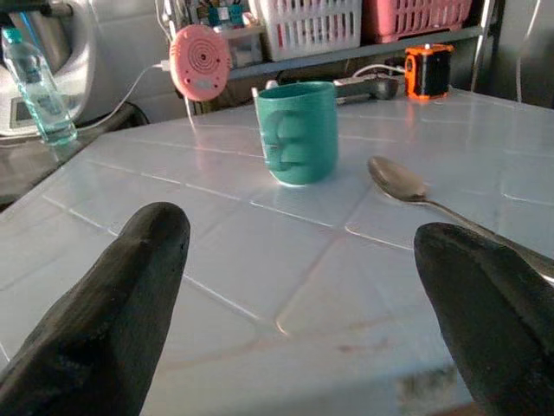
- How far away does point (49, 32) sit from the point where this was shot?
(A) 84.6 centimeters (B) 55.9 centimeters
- A
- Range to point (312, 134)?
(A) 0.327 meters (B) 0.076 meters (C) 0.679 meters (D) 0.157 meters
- A
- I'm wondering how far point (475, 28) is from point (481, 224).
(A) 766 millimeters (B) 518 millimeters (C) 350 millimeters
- A
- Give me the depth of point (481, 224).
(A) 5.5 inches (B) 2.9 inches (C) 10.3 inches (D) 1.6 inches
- C
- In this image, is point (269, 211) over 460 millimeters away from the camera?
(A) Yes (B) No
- B
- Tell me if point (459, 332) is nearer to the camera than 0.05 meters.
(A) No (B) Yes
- A
